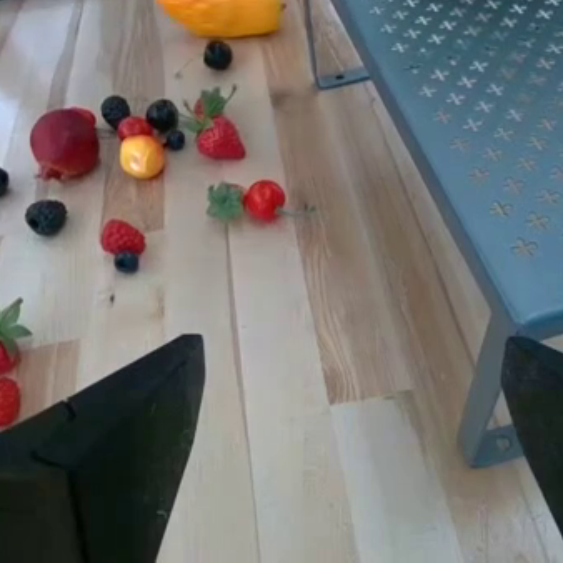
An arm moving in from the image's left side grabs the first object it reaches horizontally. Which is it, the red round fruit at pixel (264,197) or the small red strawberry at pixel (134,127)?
The small red strawberry.
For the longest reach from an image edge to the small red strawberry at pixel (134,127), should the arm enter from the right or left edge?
Right.
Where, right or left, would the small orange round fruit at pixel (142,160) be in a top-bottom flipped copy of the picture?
Left.
